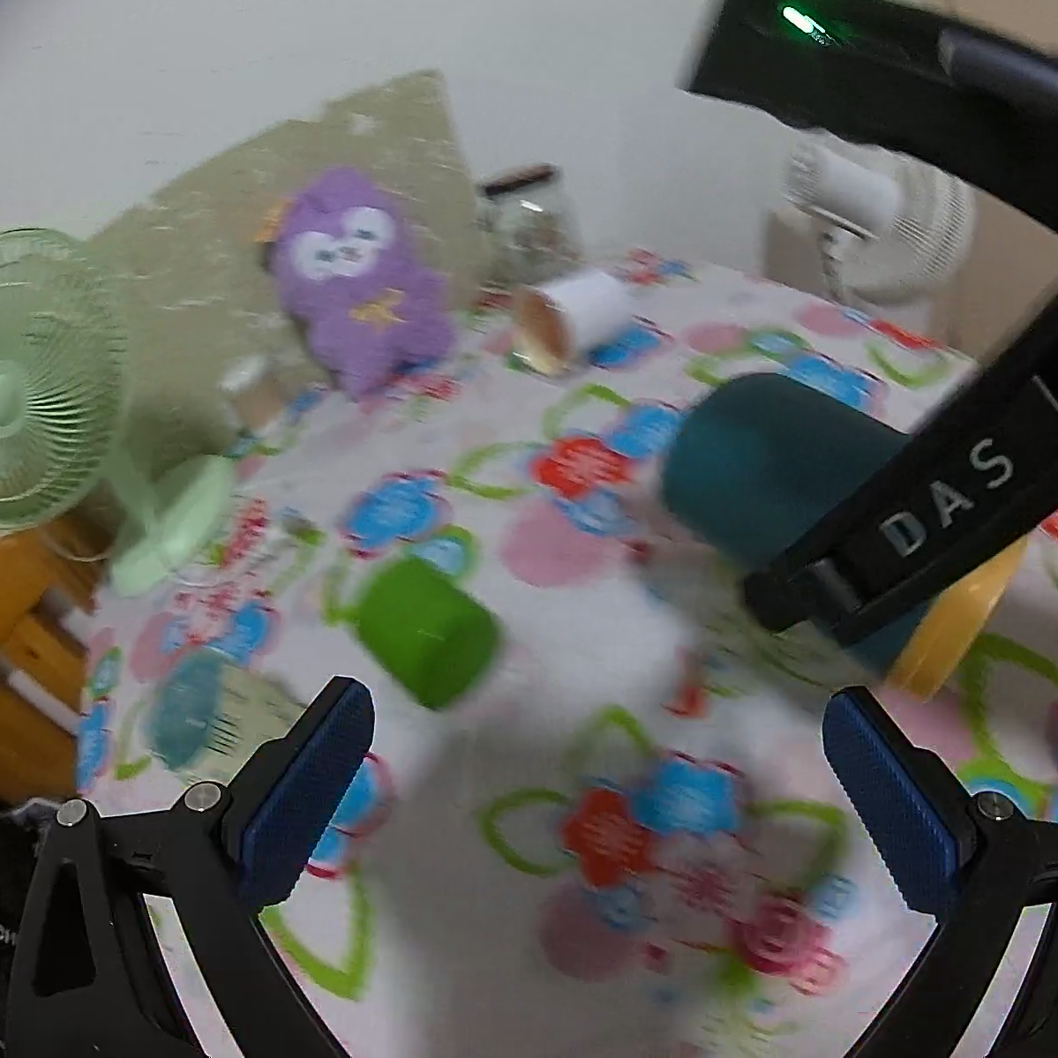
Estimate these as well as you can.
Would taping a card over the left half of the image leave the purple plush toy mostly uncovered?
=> No.
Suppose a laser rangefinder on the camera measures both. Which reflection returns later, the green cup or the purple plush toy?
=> The purple plush toy.
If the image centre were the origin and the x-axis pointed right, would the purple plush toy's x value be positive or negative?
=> Negative.
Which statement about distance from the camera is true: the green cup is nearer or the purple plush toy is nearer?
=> The green cup is nearer.
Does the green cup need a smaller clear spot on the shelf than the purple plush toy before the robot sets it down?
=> Yes.
